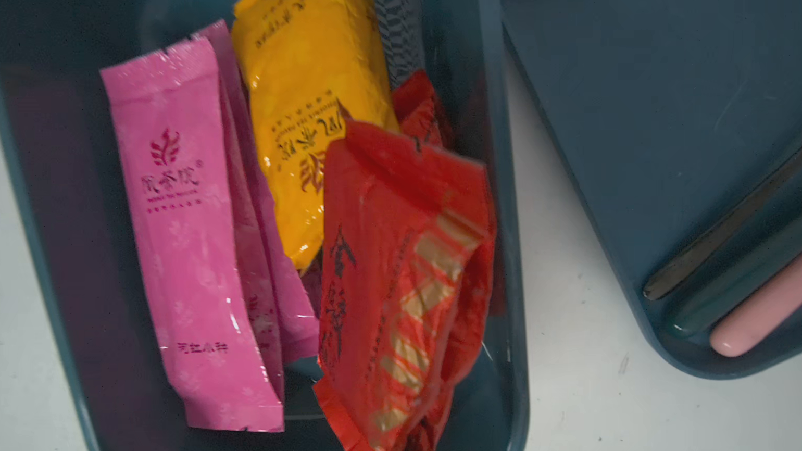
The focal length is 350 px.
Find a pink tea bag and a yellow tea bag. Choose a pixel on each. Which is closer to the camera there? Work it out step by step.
Pink tea bag: at (161, 88), depth ~ 14.4 cm
Yellow tea bag: at (307, 42), depth ~ 11.4 cm
Depths: 11.4 < 14.4
Answer: yellow tea bag
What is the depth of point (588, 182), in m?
0.165
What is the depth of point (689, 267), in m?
0.161
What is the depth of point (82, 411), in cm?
12.7
